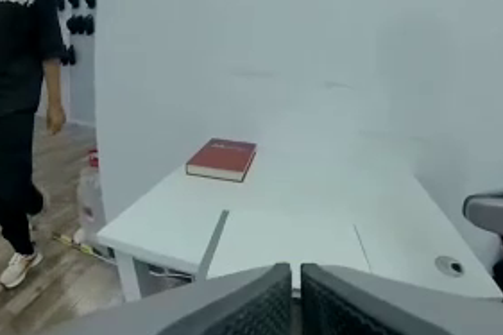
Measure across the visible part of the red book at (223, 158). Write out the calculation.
Real size ≈ 17.9 cm
Edge pixels: (195, 155), (252, 163)
Apparent size = √((252 - 195)² + (163 - 155)²) = 58 px
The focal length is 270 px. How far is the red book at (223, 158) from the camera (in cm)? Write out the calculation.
Distance = focal length × real size / apparent size = 270 × 17.9 / 58 = 83.3 cm
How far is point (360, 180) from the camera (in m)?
0.87
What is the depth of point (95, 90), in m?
1.00
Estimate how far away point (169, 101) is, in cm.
97.4
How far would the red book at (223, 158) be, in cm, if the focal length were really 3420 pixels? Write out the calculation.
Distance = focal length × real size / apparent size = 3420 × 17.9 / 58 = 1055.5 cm
